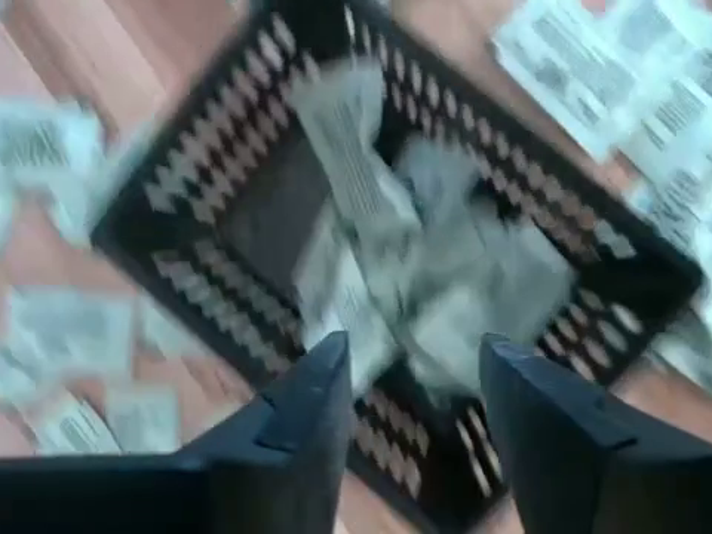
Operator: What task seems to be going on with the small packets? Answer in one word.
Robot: Sorting
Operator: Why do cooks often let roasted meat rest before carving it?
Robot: Resting helps the meat hold on to its juices when it is cut.
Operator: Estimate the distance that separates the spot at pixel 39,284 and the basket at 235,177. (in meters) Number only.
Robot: 0.109
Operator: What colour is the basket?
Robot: Black
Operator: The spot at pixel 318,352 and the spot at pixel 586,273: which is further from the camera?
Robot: spot at pixel 586,273
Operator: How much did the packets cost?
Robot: Can't tell from the photo
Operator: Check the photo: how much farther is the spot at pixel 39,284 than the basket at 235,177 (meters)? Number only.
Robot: 0.031
